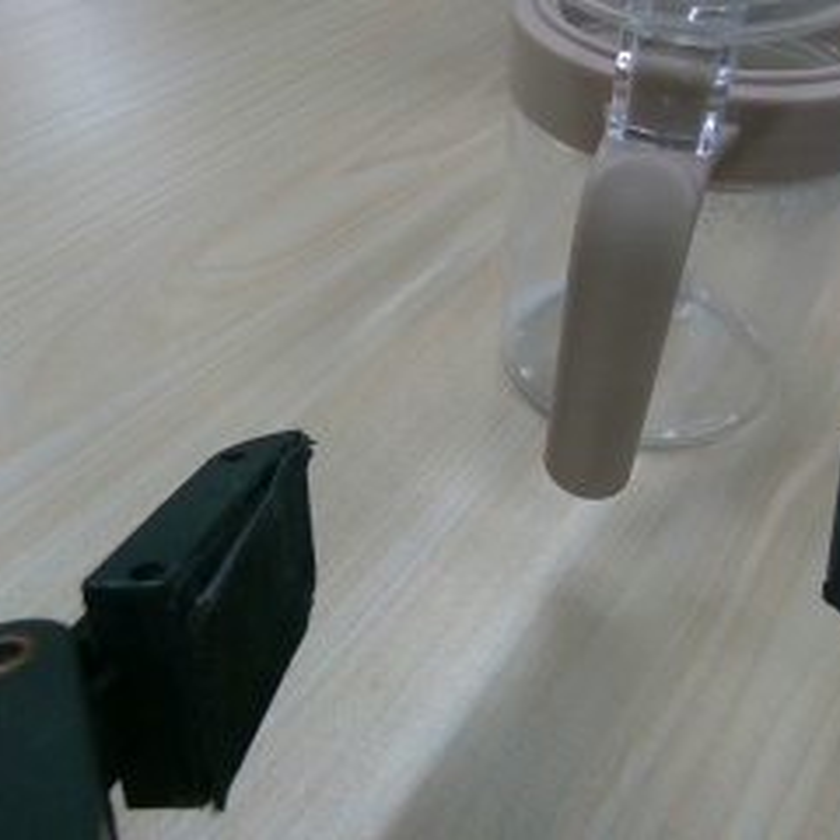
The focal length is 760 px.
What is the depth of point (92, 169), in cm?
27.4
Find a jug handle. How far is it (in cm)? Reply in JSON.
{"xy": [645, 183], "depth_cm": 11.5}
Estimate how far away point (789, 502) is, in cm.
18.6
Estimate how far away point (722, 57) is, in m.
0.112
